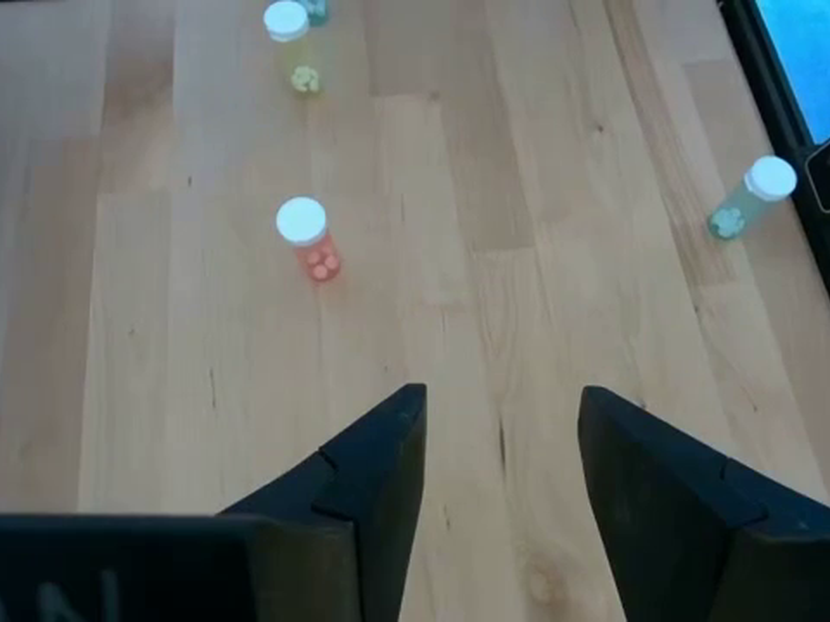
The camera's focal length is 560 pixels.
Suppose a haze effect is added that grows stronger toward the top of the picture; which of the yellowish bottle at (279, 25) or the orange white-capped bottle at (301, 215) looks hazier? the yellowish bottle
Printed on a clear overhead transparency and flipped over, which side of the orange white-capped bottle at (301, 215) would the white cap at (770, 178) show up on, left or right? left
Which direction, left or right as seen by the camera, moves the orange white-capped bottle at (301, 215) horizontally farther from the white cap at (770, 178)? left
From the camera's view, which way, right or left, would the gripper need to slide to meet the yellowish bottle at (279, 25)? left
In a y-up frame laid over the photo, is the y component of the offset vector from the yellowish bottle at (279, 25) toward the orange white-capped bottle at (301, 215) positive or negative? negative
